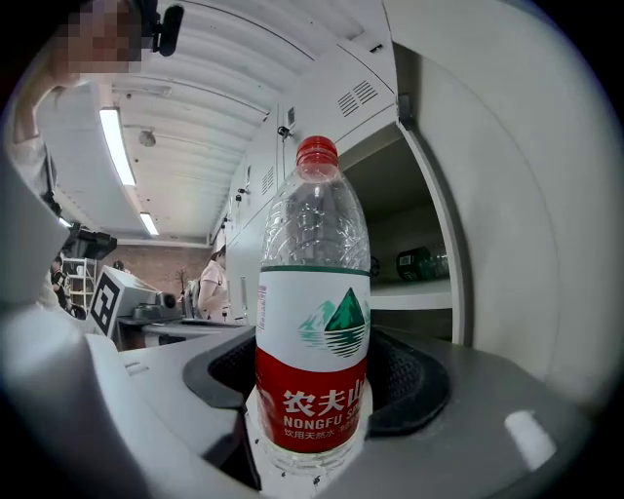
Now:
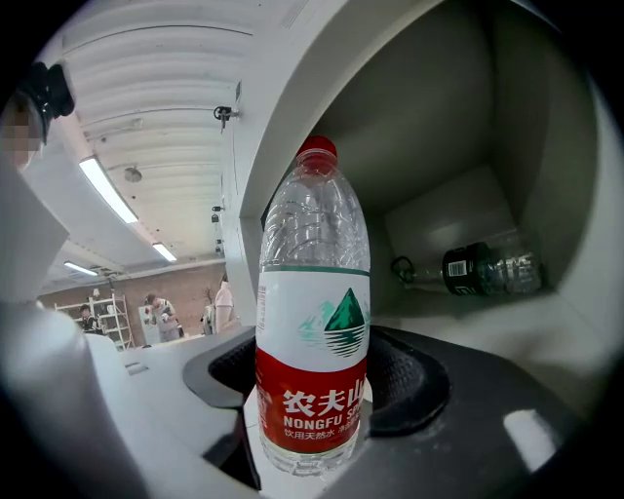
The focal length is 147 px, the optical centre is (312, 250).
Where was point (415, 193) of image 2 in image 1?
[387, 212]
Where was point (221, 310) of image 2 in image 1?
[207, 284]
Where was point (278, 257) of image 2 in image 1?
moved
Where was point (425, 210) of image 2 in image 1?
[393, 225]
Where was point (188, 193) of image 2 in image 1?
[190, 171]
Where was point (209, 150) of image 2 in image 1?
[223, 137]
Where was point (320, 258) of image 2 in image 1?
moved
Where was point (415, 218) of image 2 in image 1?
[385, 230]
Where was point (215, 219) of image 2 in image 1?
[239, 199]
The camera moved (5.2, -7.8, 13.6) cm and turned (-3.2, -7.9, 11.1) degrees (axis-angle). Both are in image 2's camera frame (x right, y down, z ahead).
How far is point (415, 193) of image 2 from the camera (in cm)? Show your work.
Match in image 1: (387, 212)
Lens distortion: too large to triangulate
Depth by eye: about 28.6 cm
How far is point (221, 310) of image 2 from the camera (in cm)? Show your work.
Match in image 1: (207, 284)
Lens distortion: too large to triangulate
Depth by eye: about 85.1 cm
